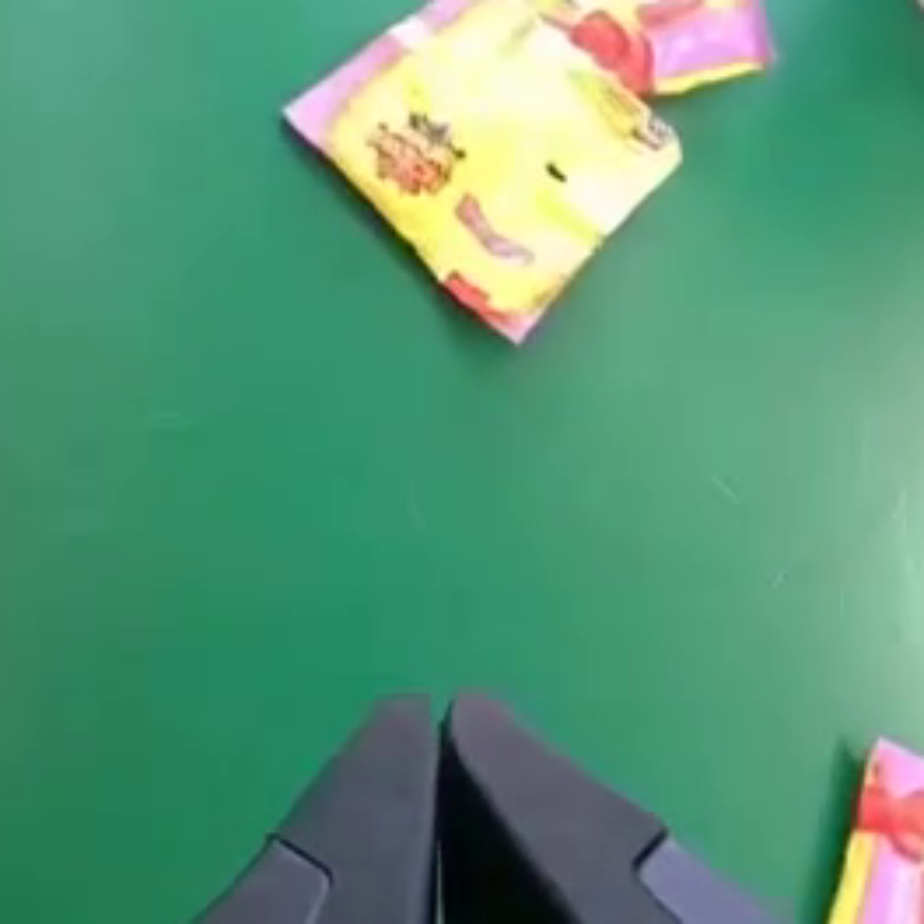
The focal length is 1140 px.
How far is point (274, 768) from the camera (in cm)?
24.0
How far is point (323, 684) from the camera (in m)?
0.248
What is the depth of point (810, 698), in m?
0.293
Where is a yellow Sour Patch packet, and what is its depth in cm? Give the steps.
Position in the image: (495, 141)
Edges: (386, 36), (597, 247)
Size in the image = √((597 - 386)² + (247 - 36)²) = 298 px
Physical size ≈ 7.7 cm
Depth = focal length × physical size / size in the image = 1140 × 7.7 / 298 = 29.5 cm
